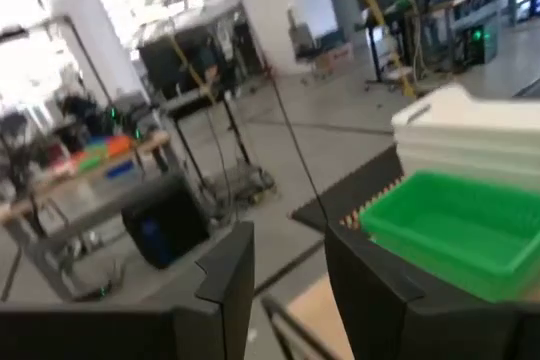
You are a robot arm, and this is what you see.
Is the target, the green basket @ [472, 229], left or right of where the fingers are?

right

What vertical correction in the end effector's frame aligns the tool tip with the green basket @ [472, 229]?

117 mm down

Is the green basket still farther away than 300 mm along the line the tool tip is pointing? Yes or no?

no

